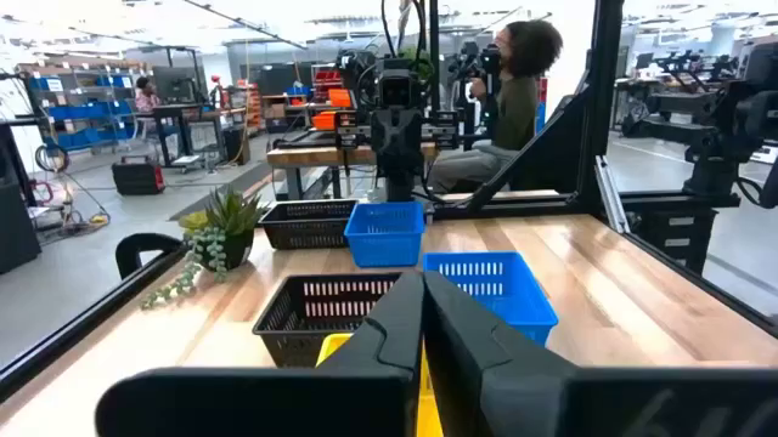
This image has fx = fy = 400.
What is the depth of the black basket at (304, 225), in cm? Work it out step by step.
Actual size ≈ 13.5 cm
Edge pixels: (263, 226), (347, 223)
Size in the image = √((347 - 263)² + (226 - 223)²) = 84 px
Distance from the camera = focal length · actual size / size in the image = 400 · 13.5 / 84 = 64.3 cm
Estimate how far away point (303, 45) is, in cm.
408.2
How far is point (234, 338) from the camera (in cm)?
43.0
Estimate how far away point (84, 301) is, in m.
2.161
